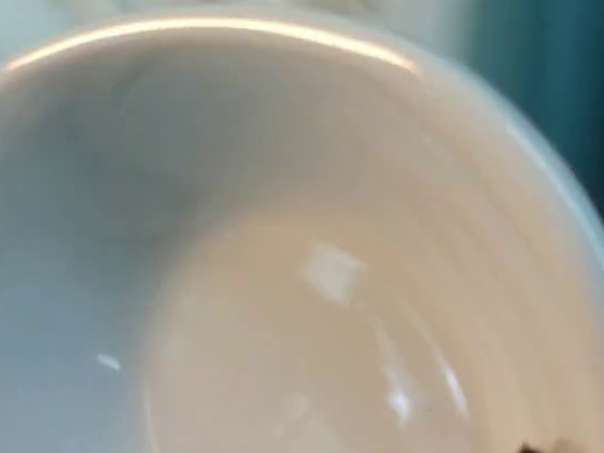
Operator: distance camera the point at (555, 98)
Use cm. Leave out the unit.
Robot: 32.2
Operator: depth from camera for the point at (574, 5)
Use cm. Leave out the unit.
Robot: 35.0
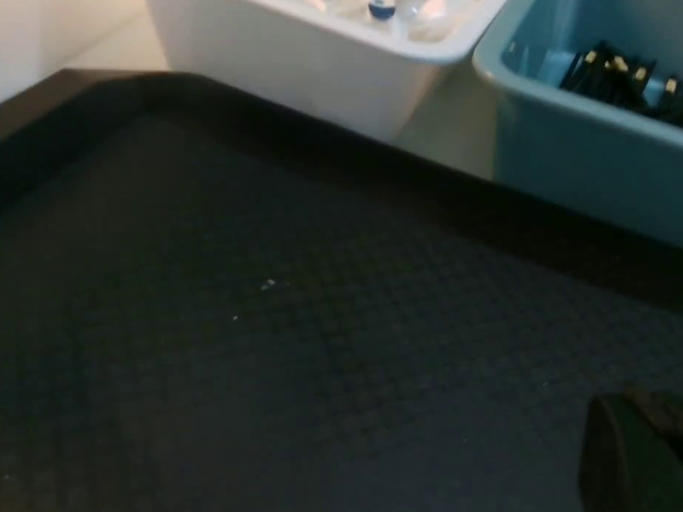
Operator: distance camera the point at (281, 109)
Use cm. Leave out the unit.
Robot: 42.8
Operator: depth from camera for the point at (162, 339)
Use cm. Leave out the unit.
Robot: 30.1
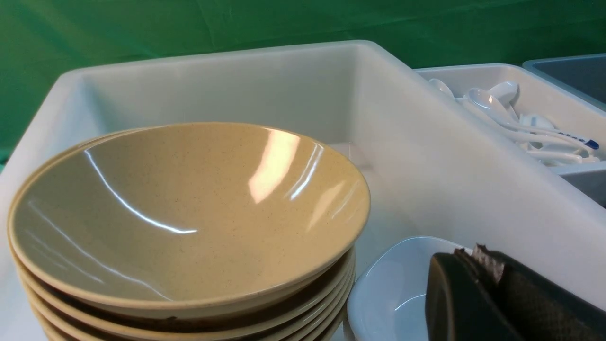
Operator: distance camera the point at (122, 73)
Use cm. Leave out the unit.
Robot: 53.9
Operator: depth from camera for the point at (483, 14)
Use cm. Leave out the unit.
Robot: 64.0
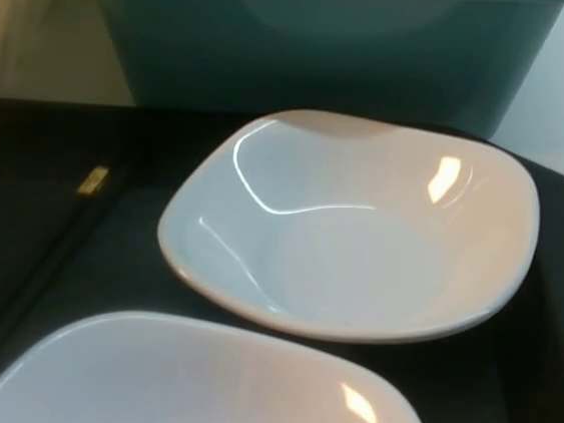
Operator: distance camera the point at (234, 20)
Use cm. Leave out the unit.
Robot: 37.2
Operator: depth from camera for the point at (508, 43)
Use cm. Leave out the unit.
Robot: 37.4
